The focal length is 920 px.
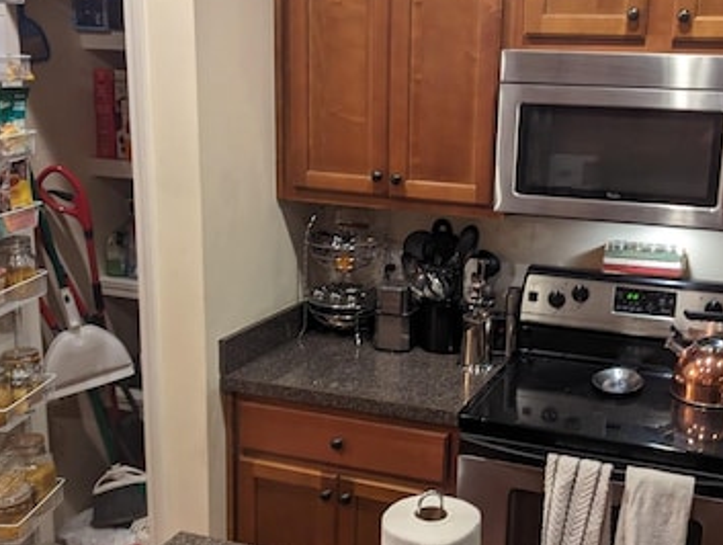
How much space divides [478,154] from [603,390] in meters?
0.75

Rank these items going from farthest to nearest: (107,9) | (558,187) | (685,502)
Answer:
1. (107,9)
2. (558,187)
3. (685,502)

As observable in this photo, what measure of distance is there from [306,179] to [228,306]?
47 cm

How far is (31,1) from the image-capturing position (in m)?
3.29

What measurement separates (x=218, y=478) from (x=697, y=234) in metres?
1.58

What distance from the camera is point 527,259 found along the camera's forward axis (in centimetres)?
292

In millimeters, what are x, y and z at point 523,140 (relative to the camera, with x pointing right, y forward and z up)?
(442, 2483, 359)

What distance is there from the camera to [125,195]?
351 cm

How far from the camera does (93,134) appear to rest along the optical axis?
336cm

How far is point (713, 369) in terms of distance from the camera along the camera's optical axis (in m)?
2.37

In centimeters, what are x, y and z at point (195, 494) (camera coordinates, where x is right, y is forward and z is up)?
(-48, 268, -64)

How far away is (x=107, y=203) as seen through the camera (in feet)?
11.3

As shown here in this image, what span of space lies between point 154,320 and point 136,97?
61 centimetres

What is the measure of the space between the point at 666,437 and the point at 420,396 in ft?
2.16

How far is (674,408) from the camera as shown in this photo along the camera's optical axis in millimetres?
2390

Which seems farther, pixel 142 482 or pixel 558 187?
pixel 142 482

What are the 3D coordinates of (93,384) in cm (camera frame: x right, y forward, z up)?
(-84, 297, -35)

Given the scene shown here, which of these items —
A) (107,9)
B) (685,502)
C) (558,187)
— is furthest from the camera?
(107,9)

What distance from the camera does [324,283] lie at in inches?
122

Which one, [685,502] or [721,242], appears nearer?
[685,502]

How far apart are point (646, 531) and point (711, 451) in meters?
0.24

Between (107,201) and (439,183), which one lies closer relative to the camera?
(439,183)

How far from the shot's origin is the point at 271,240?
2.88 metres
